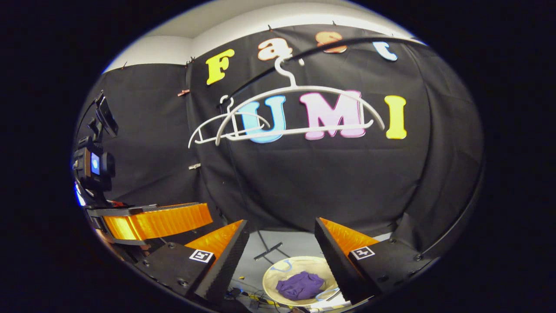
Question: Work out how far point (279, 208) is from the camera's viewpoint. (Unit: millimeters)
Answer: Approximately 1025 mm.

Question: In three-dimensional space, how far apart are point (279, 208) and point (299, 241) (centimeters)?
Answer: Approximately 38.5 cm.

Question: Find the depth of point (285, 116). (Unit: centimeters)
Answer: Approximately 75.0 cm.

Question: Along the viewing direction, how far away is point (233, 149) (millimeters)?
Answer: Approximately 945 mm.

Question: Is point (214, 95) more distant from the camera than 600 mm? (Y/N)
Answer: Y.

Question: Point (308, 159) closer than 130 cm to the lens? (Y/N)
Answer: Y.

